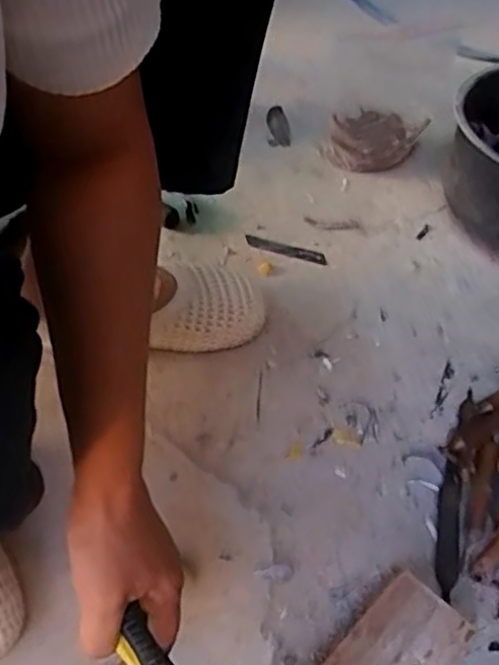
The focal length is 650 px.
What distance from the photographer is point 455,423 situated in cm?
62.8

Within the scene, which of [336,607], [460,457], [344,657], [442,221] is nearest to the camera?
[344,657]

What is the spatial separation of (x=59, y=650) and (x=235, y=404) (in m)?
0.260

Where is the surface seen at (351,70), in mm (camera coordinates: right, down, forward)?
(143, -365, 919)

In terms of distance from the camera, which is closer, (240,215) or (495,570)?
(495,570)

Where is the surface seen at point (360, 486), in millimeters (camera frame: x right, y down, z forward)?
(104, 145, 598)

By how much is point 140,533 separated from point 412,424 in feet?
1.064

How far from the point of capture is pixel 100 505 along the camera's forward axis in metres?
0.387

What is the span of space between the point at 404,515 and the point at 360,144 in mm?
459

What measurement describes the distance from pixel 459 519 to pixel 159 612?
11.35 inches

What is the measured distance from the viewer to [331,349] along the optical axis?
685 millimetres

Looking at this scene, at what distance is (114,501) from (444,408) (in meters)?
0.370

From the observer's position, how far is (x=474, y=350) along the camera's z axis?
682mm

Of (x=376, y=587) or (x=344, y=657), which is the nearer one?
(x=344, y=657)

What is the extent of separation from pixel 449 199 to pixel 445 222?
2.9 centimetres

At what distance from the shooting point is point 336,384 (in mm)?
659

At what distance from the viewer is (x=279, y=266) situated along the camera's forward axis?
756mm

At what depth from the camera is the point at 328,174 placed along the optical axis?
0.847 meters

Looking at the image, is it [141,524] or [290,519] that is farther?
[290,519]

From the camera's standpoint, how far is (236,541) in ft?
1.832

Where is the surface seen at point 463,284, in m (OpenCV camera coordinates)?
(0.243, -0.053, 0.726)

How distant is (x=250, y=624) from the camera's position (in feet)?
1.703

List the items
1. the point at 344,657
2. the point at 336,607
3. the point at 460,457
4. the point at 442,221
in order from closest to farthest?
the point at 344,657
the point at 336,607
the point at 460,457
the point at 442,221
